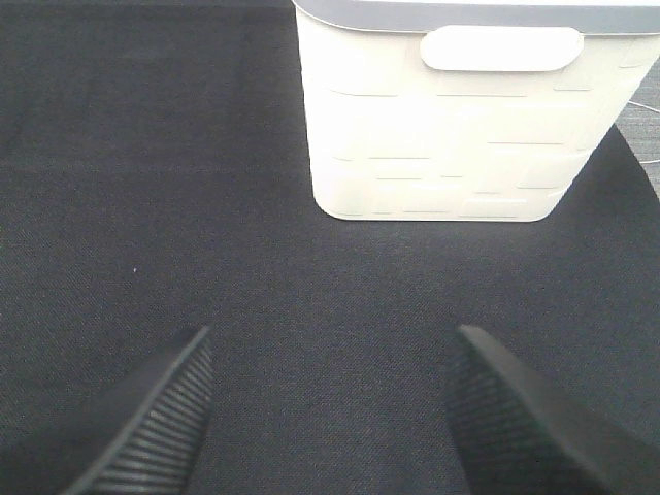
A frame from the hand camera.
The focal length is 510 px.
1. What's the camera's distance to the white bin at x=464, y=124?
About 0.355 meters.
